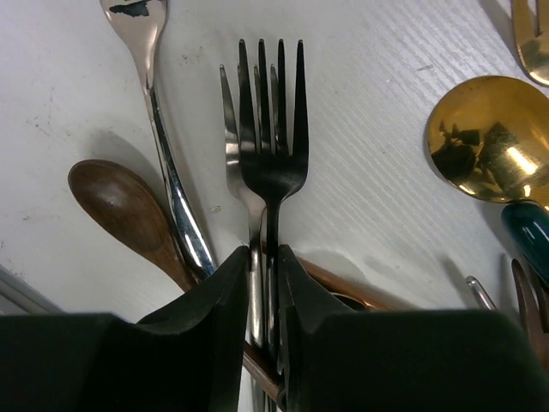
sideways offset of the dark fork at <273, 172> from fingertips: Right 0.4 cm.
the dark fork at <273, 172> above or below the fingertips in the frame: Above.
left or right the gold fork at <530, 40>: Right.
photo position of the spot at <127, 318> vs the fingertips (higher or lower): Lower.
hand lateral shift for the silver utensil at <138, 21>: Left 4.6 cm.
